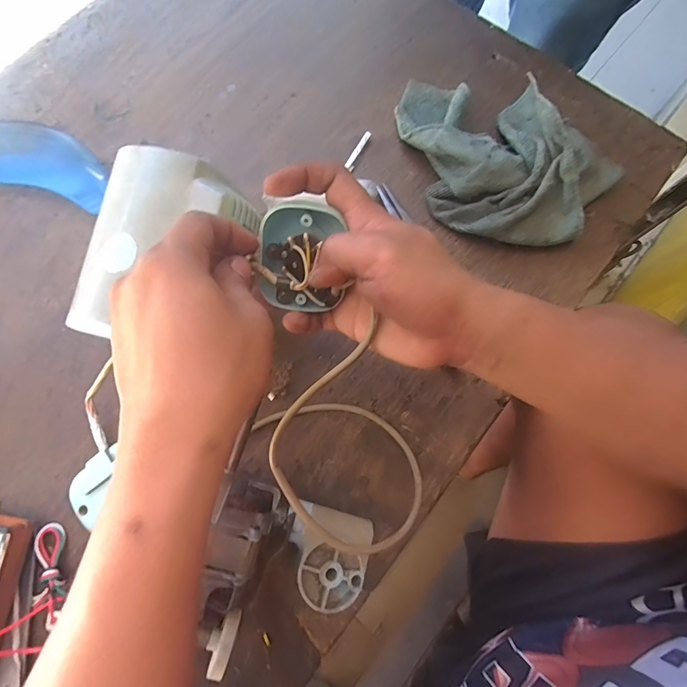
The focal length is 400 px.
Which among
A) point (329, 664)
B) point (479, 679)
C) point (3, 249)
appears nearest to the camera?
point (479, 679)

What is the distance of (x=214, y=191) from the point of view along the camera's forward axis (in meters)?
0.28

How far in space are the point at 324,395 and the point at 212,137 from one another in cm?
30.3

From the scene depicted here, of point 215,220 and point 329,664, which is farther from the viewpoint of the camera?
point 329,664

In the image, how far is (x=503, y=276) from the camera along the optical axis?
0.39m

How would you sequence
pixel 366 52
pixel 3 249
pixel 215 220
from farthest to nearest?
pixel 366 52
pixel 3 249
pixel 215 220

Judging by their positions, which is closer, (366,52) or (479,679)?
(479,679)

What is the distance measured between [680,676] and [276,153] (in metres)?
0.51

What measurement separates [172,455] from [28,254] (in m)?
0.36

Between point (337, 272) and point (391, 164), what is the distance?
24.4cm

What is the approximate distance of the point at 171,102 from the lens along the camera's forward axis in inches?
17.46

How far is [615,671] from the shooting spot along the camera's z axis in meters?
0.25

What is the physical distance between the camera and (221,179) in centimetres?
29.3

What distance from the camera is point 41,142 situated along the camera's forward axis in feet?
1.34

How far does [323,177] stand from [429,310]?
0.356ft

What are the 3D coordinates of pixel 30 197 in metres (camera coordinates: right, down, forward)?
(-0.320, -0.149, 0.409)

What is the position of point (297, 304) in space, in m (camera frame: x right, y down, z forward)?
(-0.032, -0.027, 0.282)

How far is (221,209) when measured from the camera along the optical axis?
0.28 m

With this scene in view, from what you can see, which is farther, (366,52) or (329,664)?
(329,664)

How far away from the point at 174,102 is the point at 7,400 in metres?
0.35

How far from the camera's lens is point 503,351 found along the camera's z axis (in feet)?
0.82

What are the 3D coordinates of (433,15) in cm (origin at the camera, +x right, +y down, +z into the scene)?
(10.8, -39.5, 48.4)

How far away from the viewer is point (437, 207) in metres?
0.40
